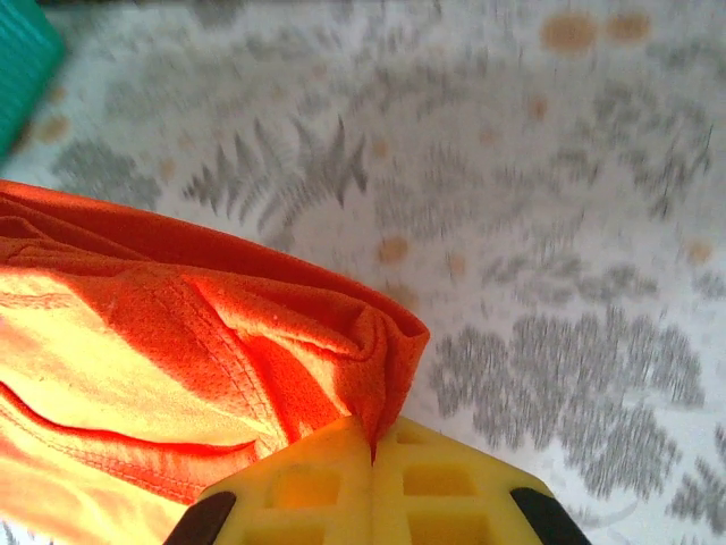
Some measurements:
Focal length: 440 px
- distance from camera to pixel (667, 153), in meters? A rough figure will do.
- Depth: 0.29 meters.
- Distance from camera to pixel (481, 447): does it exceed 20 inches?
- No.
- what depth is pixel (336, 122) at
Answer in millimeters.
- Roughly 351 millimeters.
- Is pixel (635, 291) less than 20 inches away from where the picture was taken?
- Yes.
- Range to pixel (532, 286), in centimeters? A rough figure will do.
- Somewhere near 28 centimeters.
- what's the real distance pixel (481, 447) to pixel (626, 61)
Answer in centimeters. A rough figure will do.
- About 29 centimeters.
